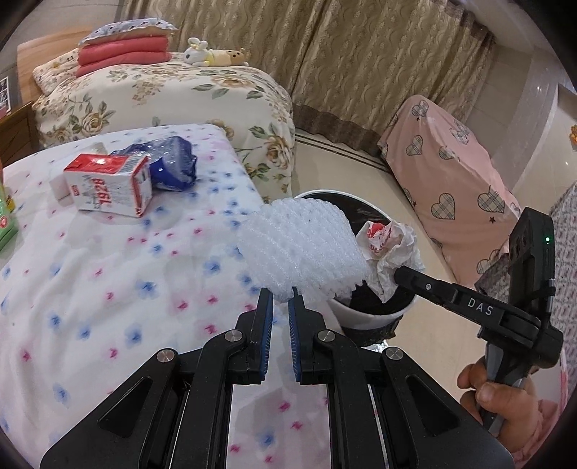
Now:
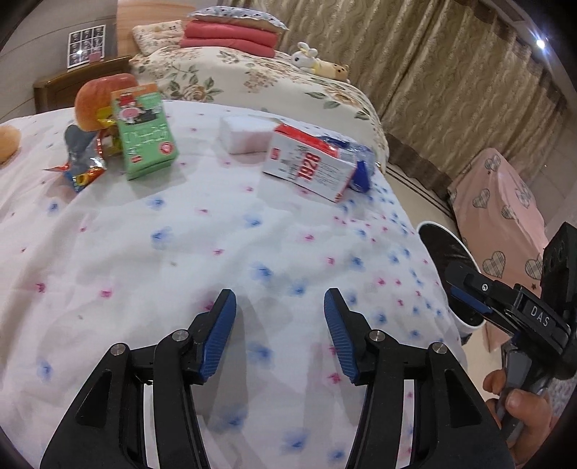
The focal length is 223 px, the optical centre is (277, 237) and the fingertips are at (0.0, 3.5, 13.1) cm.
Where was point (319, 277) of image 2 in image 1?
[100, 316]
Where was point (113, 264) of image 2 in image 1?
out of view
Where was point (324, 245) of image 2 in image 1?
[110, 277]
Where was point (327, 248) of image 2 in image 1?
[113, 280]
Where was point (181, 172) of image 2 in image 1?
[22, 236]
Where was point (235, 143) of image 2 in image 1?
[56, 190]
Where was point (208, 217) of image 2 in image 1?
[29, 276]
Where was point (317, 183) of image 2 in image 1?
[116, 204]
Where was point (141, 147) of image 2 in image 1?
out of view
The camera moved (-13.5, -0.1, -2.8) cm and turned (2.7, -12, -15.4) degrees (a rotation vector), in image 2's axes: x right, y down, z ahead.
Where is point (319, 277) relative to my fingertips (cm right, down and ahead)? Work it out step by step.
Match in image 1: (100, 316)
Lens distortion: too large to triangulate
Depth ≈ 15.6 cm
Right of the camera = (x - centre x) · depth / focal length = (319 - 277) · 15.6 / 223 = 2.9 cm
Down from the camera = (y - centre y) · depth / focal length = (277 - 237) · 15.6 / 223 = 2.8 cm
Offset = (right, down, depth) - fingertips = (2.9, 2.8, 15.6) - (0.0, 3.5, 13.1) = (2.9, -0.7, 2.5) cm
If I closed now, would that point be between the fingertips? no
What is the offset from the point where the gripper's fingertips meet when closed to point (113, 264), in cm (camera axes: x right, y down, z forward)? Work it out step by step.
Match in image 1: out of view, so can't triangulate
Depth ≈ 11.3 cm
Right of the camera ≈ -10.5 cm
Down from the camera ≈ 1.7 cm
Offset = (right, down, depth) - fingertips = (-10.5, 1.7, 11.3) - (0.0, 3.5, 13.1) = (-10.5, -1.8, -1.8) cm
If I closed now, would that point be between the fingertips? no
